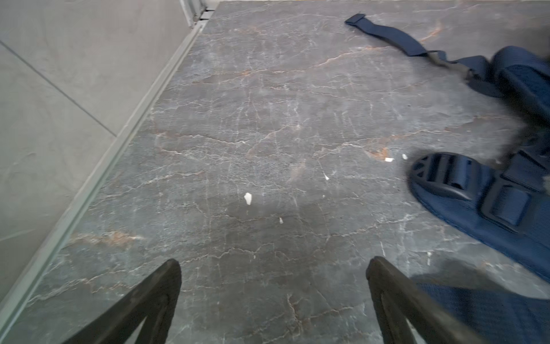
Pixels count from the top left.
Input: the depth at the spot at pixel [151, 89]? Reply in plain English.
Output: Depth: 312 millimetres.
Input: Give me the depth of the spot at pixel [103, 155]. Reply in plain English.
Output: Its depth is about 253 millimetres.
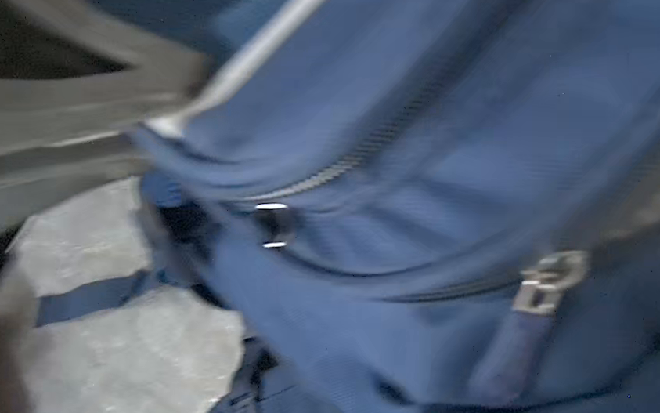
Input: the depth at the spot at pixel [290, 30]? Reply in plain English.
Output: Depth: 138 millimetres.
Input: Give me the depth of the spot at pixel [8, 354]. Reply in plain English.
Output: Its depth is about 526 millimetres.
